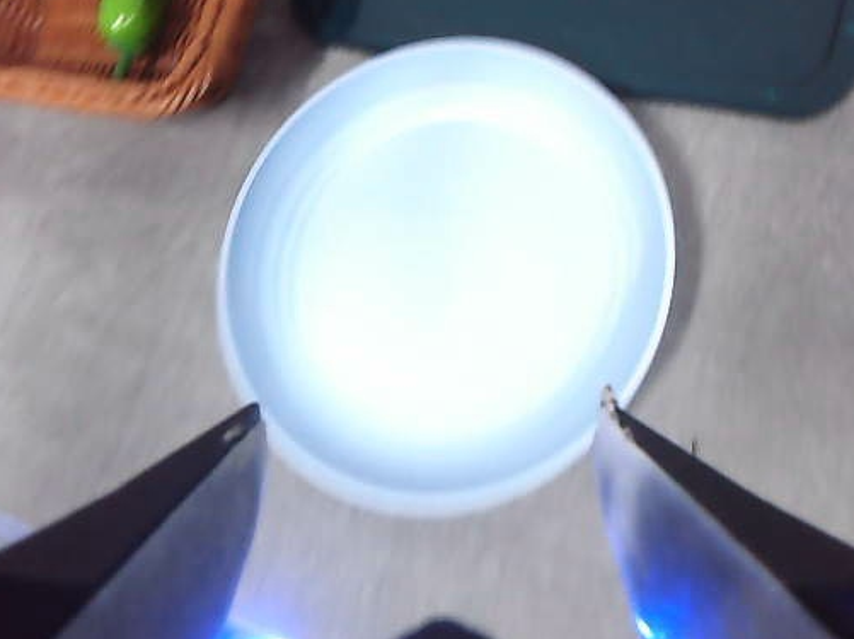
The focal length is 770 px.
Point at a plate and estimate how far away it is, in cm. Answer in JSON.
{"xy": [449, 247], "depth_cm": 34.3}
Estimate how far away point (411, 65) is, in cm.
34.4
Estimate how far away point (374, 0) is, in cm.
37.9
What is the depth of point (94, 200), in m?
0.404
